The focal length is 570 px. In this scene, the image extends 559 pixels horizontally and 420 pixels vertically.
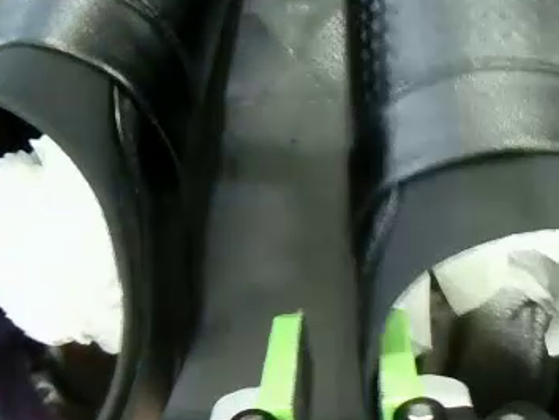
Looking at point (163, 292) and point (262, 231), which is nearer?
point (163, 292)

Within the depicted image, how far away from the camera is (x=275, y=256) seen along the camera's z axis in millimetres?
219

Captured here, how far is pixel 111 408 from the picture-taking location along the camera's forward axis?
145 mm

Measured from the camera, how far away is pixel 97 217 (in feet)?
0.495

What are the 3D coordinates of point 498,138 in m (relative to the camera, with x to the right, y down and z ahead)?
(0.044, -0.015, 0.110)

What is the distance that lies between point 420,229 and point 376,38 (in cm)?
5.6

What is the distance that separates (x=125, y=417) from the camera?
149 mm

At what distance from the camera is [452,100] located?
0.118 meters

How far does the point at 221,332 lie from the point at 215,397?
0.097 ft

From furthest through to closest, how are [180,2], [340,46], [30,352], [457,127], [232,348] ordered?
[232,348] > [340,46] > [30,352] > [180,2] > [457,127]

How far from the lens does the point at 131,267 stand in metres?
0.133

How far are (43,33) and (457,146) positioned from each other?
96 mm

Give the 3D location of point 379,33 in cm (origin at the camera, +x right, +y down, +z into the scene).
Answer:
(2.5, -4.5, 14.0)

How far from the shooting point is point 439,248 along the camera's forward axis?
111 mm

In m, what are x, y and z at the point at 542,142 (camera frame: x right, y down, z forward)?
(0.054, -0.014, 0.108)

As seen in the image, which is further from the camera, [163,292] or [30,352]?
[30,352]

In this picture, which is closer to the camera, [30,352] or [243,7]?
[30,352]

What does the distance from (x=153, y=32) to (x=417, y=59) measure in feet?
0.218

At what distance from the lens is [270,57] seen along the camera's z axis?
0.674 ft

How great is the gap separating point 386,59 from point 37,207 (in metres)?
0.103

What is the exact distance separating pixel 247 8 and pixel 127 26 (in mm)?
80

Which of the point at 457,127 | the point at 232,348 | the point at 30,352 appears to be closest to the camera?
the point at 457,127

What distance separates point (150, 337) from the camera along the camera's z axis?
0.151 metres
